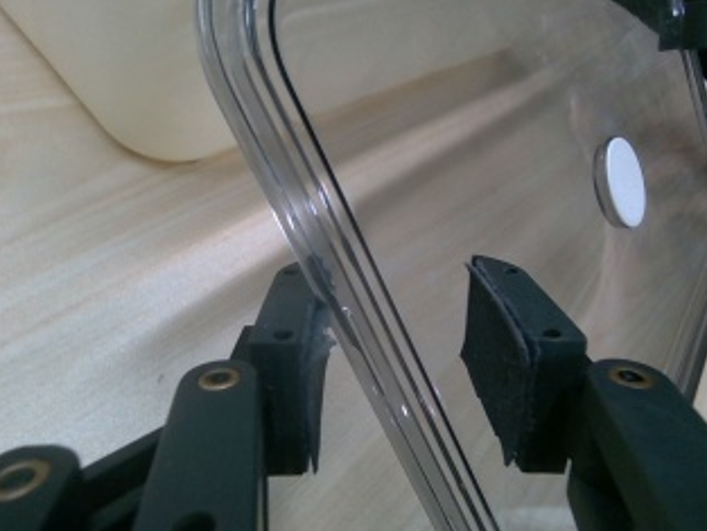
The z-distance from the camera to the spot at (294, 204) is 8.1cm.
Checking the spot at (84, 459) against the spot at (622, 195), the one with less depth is the spot at (84, 459).
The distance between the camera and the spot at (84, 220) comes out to 14.9cm.
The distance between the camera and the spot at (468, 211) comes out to 22.5cm.
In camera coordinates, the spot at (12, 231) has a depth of 13.9cm.
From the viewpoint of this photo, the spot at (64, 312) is 13.3cm away.
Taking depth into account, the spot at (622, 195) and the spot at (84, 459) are 28.4cm apart.
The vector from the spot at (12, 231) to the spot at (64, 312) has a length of 3.0cm.
